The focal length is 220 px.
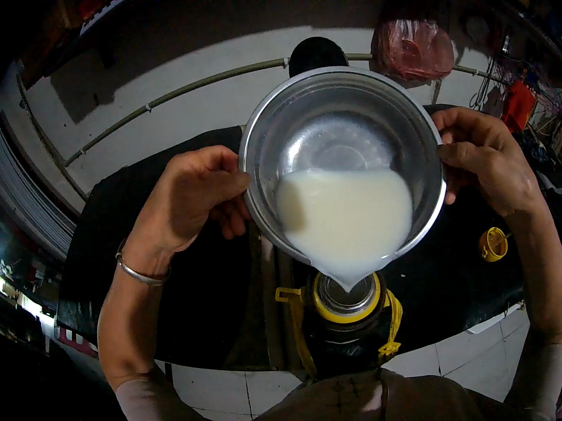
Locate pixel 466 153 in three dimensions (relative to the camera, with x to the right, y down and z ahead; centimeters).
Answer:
(14.1, -4.7, 11.7)

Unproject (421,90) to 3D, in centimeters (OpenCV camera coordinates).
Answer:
(58.8, -53.6, 68.3)

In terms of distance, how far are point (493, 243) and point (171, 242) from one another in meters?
0.52

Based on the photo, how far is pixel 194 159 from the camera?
0.16 meters

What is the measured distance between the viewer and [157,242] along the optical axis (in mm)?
142

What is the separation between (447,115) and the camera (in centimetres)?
13.4

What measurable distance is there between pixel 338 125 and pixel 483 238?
367mm

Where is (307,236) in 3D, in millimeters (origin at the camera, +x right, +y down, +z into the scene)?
(24, 23, 192)

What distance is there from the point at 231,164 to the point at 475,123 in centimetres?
21.7

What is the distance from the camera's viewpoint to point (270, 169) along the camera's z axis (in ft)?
0.72

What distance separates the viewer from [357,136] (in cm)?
22.0

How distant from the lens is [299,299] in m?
0.23

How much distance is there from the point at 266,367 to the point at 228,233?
0.883ft

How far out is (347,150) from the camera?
0.22 metres

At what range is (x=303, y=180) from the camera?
226 millimetres

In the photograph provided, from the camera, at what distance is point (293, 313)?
23.0cm

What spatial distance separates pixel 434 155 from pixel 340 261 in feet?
0.43
